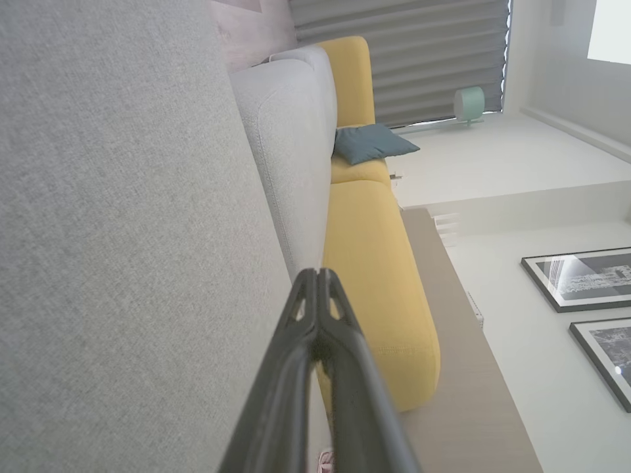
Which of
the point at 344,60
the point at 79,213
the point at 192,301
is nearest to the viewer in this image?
the point at 79,213

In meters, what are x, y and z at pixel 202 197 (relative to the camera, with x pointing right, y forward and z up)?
(-0.092, 0.262, 0.032)

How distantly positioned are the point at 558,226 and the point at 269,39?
7.490 feet

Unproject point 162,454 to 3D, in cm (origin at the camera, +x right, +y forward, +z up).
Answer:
(-9.2, 18.4, -13.1)

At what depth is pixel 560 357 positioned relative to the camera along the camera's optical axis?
1290 mm

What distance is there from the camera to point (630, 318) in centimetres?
134.6

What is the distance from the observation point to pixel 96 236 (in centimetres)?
15.9

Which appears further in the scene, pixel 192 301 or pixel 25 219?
pixel 192 301

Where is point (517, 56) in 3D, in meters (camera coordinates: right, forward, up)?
(2.059, 3.269, 1.836)

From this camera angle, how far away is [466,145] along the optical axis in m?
2.840

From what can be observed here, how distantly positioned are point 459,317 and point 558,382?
46.8cm

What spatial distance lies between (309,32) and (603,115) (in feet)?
8.893

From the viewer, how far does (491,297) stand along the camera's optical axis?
5.399 ft

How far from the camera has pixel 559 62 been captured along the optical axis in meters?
2.915

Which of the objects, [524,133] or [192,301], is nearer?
[192,301]

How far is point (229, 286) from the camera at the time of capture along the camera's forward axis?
28.2cm

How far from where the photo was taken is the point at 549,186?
1.964 meters

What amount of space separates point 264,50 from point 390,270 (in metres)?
1.708

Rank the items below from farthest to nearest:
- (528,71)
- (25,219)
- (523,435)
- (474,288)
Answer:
(528,71) → (474,288) → (523,435) → (25,219)

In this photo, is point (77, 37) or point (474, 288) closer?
point (77, 37)

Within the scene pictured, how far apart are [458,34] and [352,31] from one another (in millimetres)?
1058

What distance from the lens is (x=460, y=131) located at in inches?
127.79

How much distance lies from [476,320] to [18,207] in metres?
1.345
